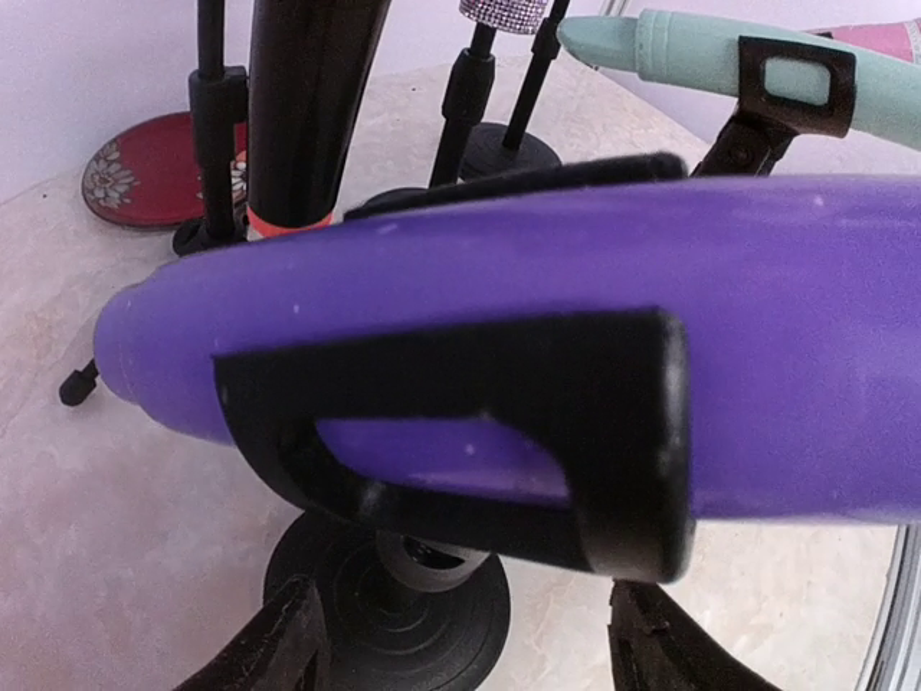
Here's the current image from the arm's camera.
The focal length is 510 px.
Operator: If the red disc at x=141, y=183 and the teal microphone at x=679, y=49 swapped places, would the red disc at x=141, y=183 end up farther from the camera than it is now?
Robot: no
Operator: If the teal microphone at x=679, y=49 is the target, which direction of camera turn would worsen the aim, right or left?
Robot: left
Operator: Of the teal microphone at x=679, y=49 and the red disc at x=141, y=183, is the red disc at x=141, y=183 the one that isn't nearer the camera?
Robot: yes
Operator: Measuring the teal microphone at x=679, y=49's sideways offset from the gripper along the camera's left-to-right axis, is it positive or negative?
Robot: positive
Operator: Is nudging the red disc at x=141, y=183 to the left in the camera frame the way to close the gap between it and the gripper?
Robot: no
